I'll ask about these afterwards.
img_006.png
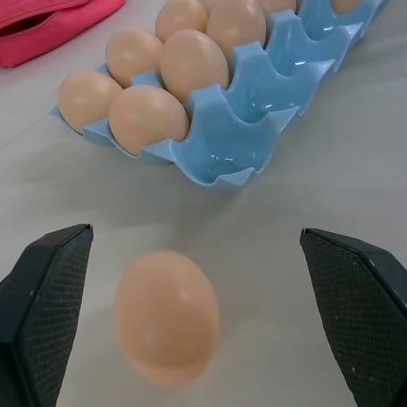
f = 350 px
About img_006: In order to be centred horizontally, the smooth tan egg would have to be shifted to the right.
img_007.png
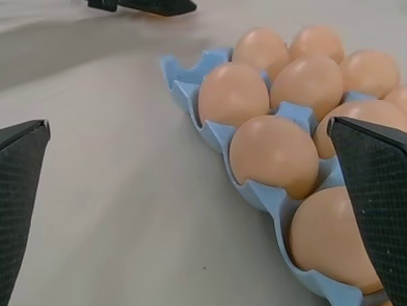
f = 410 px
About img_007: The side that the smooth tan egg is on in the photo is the right.
